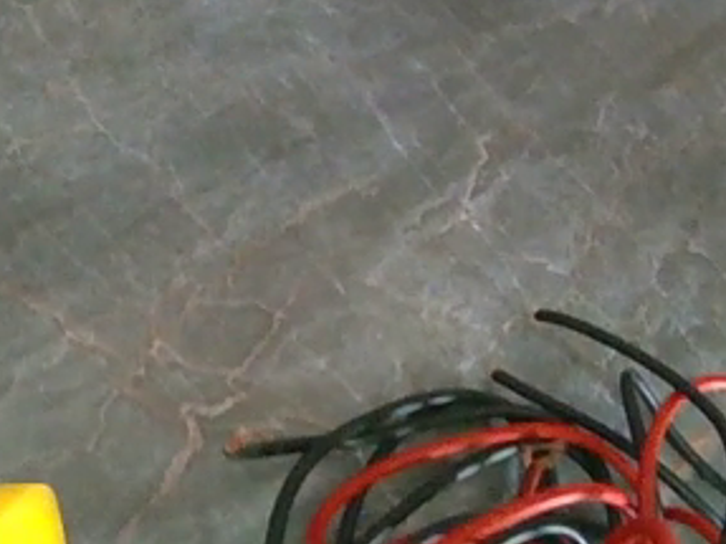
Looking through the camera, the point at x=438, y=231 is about 250 millimeters away.
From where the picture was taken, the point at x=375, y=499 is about 220 millimeters away.
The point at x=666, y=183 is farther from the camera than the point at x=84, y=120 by 60 millimeters.
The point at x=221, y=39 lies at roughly 244 millimeters from the camera.
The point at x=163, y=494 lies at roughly 206 millimeters from the camera.
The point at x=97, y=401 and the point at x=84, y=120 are 63 millimeters apart.
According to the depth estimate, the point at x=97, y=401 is 207 millimeters from the camera.
